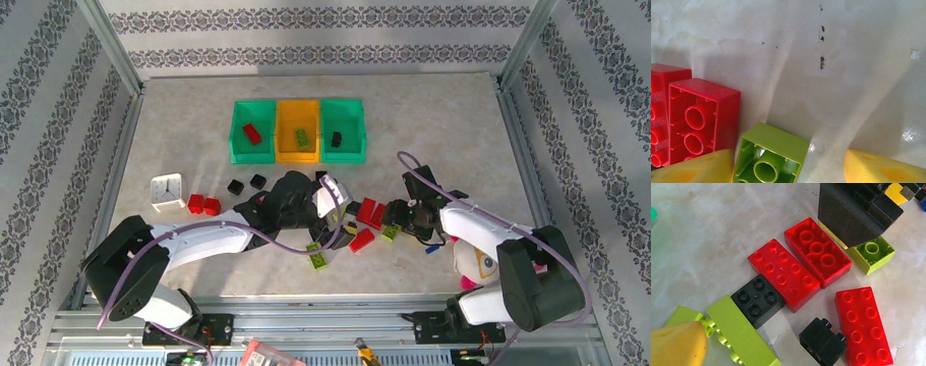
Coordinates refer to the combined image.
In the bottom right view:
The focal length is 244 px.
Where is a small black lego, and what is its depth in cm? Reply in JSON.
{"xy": [823, 343], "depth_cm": 17.3}
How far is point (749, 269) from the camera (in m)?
0.235
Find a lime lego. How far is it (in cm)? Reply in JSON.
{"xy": [873, 253], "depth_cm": 22.4}
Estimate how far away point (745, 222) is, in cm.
26.3
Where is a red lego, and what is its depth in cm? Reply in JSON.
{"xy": [866, 329], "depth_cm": 19.1}
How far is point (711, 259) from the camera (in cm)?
23.8
